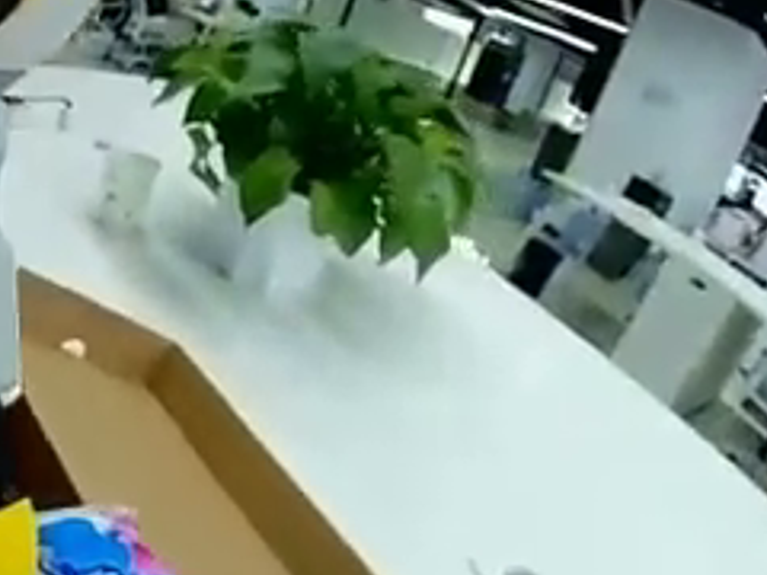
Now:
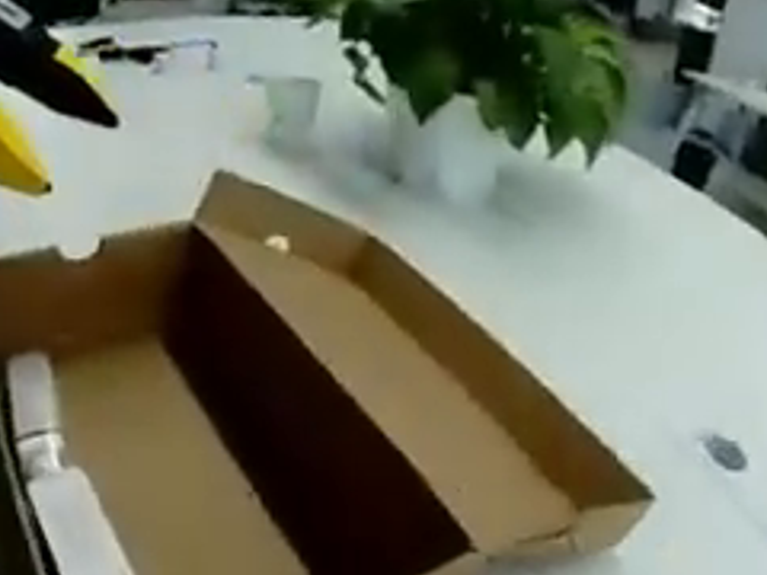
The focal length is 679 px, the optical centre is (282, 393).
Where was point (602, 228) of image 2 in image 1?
[426, 337]
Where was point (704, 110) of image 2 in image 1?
[556, 208]
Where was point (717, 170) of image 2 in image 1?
[561, 269]
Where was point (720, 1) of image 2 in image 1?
[591, 104]
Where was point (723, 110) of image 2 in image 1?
[575, 210]
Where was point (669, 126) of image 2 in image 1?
[519, 221]
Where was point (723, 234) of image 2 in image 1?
[552, 349]
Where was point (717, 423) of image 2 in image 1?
[520, 558]
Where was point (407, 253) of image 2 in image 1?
[208, 366]
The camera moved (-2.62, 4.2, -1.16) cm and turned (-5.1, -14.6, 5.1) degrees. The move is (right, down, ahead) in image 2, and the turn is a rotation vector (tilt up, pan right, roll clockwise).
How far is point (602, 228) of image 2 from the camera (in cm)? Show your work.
Match in image 1: (426, 337)
Lens distortion: too large to triangulate
Depth by eye ≈ 73.3 cm
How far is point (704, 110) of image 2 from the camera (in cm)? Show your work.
Match in image 1: (556, 208)
Lens distortion: too large to triangulate
Depth by eye ≈ 351.1 cm
